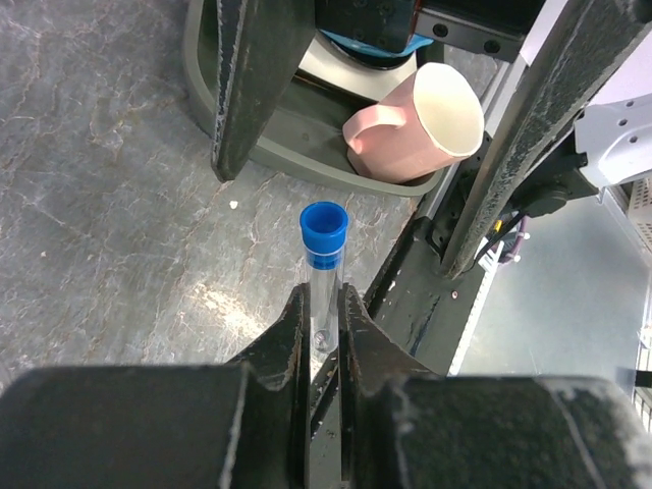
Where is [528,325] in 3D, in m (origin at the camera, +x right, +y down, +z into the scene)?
(0.259, 0.105, 0.522)

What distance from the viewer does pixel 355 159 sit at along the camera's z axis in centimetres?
38.3

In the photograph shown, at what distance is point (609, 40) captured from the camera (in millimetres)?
89

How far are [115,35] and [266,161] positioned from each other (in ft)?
0.49

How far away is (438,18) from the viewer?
0.14 metres

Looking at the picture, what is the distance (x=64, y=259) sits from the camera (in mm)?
261

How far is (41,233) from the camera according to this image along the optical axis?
0.843 feet

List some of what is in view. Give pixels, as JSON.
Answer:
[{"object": "clear blue-capped tube", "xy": [324, 229]}]

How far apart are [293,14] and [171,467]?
141 mm

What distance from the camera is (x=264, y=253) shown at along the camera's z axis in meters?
0.34

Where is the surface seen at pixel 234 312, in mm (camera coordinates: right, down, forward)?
(-77, 53, 318)

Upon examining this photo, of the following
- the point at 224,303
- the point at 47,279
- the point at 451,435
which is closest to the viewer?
the point at 451,435

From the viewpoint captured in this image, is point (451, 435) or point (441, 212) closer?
point (451, 435)

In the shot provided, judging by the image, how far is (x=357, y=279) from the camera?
15.28 inches

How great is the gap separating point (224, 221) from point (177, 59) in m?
0.14

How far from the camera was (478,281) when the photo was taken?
18.92 inches

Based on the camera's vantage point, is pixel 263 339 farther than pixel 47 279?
No

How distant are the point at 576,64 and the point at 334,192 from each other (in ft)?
1.00
